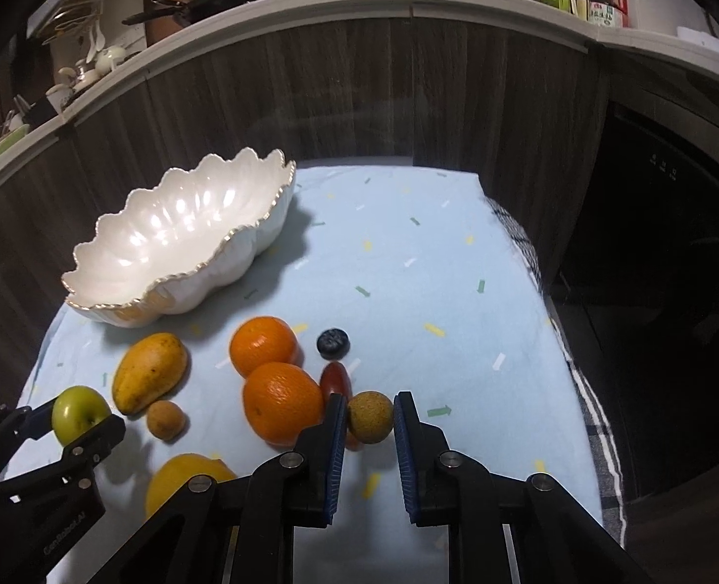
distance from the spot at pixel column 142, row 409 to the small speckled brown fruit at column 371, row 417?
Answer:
The distance is about 18 cm.
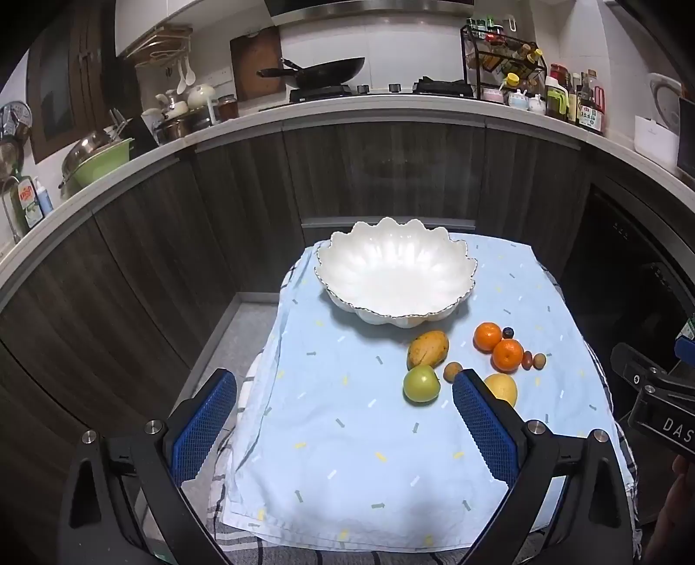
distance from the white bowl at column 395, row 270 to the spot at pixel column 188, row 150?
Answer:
The distance is about 83 cm.
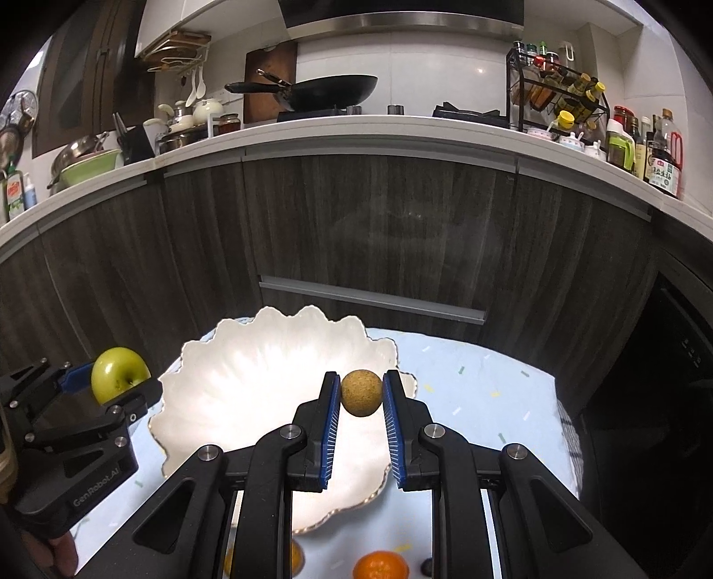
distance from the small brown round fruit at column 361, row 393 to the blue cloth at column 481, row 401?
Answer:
The distance is about 26 cm.
